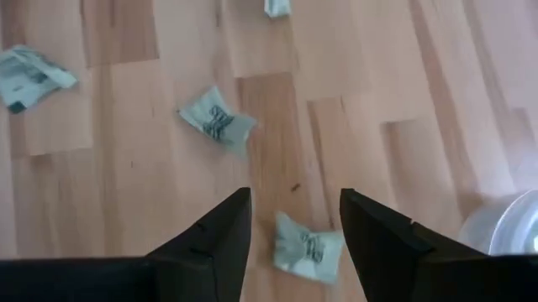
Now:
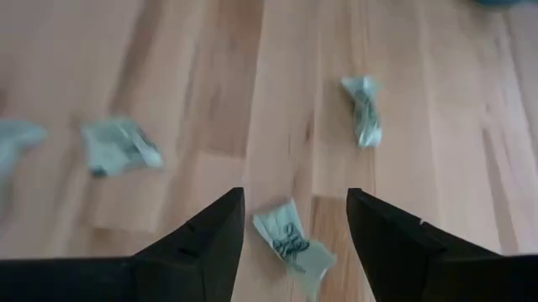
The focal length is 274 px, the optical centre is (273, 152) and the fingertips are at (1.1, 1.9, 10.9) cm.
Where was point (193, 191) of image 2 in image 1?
[118, 103]
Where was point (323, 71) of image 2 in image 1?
out of view
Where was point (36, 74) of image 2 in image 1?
out of view
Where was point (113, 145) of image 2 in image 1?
[18, 77]
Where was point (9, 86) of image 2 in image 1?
out of view
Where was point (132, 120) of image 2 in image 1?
[28, 45]
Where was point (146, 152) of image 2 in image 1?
[54, 74]
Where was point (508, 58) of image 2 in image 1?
out of view
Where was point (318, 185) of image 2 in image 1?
[238, 68]
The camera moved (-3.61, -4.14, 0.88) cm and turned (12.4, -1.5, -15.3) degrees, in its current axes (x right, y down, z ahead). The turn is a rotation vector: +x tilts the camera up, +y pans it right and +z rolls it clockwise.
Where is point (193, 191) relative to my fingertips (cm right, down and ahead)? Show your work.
Match in image 1: (118, 103)
Lens distortion: small
Corrected for the turn = (118, 103) rotated by (-12.4, 1.5, 15.3) degrees = (142, 126)
Shift in y = 126 - 191 = -65 px
Pixels from centre = 126 - 152 = -26 px
Depth = (focal length × move down - pixels from centre × move ahead) / shift = (274 × (-4.14) - (-26) × 0.88) / (-65) = (-1134.36 - (-22.88)) / (-65) = -1111.48 / (-65) = 17.1 cm
Right of the camera = (x - centre x) × depth / focal length = (193 - 273) × 17.1 / 274 = -5.0 cm
Down from the camera = (y - centre y) × depth / focal length = (191 - 152) × 17.1 / 274 = 2.4 cm
From the fingertips = (right, down, depth) - fingertips = (-5.0, 2.4, 17.1) - (1.1, 1.9, 10.9) = (-6.1, 0.5, 6.2) cm
Between the fingers? no
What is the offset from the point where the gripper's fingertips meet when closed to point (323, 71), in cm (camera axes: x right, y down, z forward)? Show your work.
Match in image 1: out of view, so can't triangulate
Estimated depth ≈ 20.3 cm
Right of the camera = (x - centre x) × depth / focal length = (323 - 273) × 20.3 / 274 = 3.7 cm
Down from the camera = (y - centre y) × depth / focal length = (71 - 152) × 20.3 / 274 = -6.0 cm
From the fingertips = (right, down, depth) - fingertips = (3.7, -6.0, 20.3) - (1.1, 1.9, 10.9) = (2.6, -7.9, 9.4) cm
Between the fingers? no
